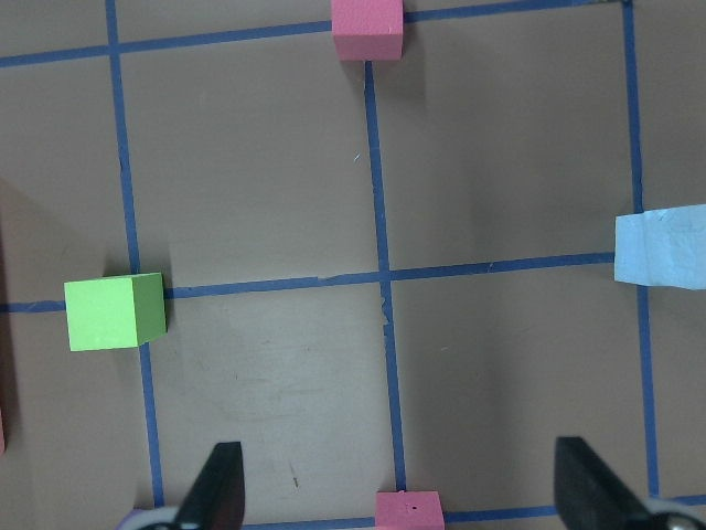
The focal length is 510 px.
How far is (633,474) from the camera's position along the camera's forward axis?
19.11 inches

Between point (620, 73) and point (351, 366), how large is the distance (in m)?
0.37

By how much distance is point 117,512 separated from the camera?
50.9 cm

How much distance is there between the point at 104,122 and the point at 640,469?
0.61 meters

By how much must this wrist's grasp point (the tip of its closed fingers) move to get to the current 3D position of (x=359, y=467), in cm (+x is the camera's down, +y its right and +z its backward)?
(13.7, -0.9, -33.6)

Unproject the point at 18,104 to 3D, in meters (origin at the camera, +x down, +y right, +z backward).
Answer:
(-0.158, -0.328, -0.494)

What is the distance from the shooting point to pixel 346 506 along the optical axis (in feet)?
1.64

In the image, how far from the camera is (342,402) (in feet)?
1.62

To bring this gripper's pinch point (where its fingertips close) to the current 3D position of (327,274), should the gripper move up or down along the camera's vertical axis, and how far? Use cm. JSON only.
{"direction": "up", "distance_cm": 5.0}

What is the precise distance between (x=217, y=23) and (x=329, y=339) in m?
0.32

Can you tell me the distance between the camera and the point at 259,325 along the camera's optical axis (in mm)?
494

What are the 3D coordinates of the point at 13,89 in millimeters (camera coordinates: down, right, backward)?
(-172, -332, -493)

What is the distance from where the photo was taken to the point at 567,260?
479mm

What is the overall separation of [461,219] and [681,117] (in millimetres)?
220

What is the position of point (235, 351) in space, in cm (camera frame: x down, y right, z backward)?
(8.2, -11.7, -49.6)

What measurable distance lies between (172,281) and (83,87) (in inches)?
8.04

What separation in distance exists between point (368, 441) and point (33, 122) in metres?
0.45

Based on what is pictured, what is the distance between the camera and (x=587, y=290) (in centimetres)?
48.0

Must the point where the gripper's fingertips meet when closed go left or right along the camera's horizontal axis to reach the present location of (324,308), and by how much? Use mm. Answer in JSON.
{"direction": "left", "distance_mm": 42}

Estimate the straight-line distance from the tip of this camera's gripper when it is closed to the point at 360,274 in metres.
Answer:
0.33

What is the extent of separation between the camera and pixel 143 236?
0.49 metres

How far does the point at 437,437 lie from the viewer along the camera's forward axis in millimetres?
492
